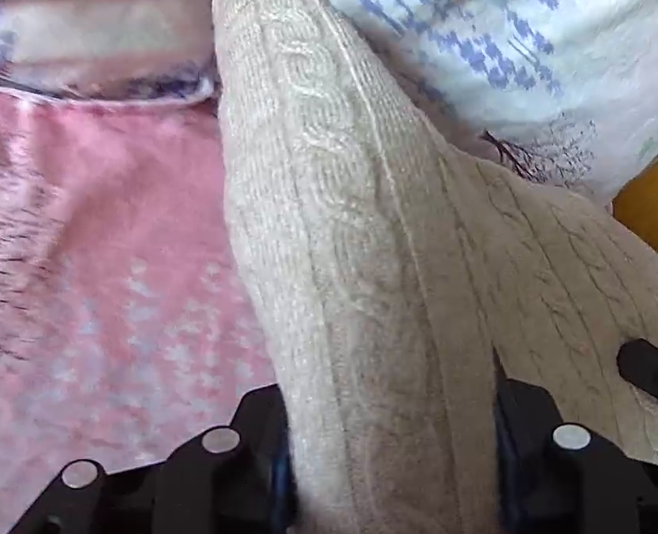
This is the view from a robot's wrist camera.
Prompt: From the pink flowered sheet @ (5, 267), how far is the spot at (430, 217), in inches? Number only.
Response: 5.7

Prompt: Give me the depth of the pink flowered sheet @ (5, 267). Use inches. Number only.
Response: 5.7

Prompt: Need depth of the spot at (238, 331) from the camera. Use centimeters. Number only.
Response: 19.1

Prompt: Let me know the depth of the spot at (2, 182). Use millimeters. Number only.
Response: 159

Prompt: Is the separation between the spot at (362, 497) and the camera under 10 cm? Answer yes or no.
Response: Yes

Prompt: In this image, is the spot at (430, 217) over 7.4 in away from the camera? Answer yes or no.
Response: No

